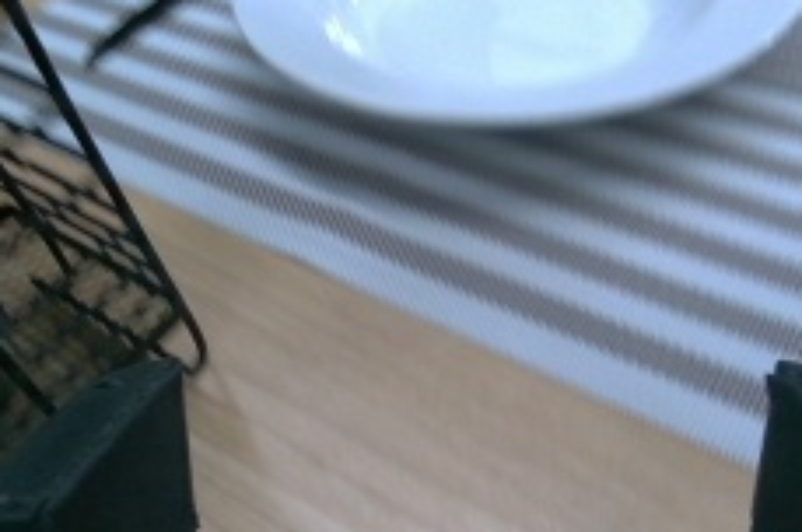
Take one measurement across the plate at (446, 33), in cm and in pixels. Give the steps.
Physical size: about 17.8 cm
Edge pixels: (246, 33), (782, 33)
Apparent size = 782 - 246 = 536 px
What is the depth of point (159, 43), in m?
0.340
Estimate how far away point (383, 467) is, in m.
0.200
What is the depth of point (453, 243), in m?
0.245
